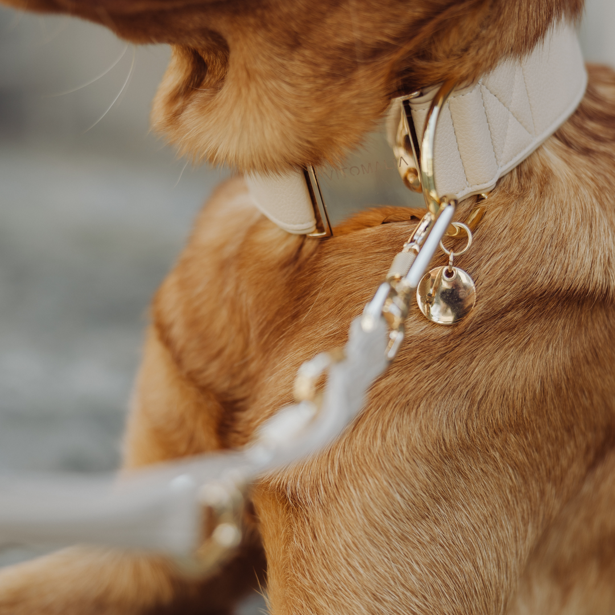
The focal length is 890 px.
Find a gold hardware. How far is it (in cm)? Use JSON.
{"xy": [431, 145], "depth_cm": 31.9}
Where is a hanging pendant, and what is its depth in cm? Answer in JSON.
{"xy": [447, 288], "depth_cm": 33.7}
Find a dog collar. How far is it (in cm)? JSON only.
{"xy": [460, 143], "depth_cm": 32.9}
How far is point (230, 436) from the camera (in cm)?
41.1
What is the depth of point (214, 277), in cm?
43.7
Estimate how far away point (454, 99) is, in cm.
32.7
